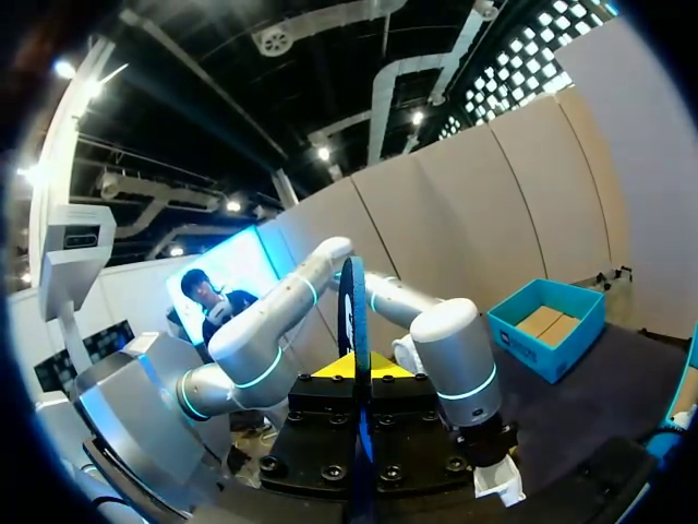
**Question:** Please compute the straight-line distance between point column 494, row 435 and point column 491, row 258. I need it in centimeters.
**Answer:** about 195 centimeters

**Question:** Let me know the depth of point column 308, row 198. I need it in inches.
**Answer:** about 77 inches

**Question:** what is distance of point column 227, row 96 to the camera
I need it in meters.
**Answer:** about 2.46 meters

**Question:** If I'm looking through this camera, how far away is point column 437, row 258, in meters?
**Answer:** about 1.98 meters

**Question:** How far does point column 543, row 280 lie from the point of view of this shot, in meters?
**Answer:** about 0.72 meters

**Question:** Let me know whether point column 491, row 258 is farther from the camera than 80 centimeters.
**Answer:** yes

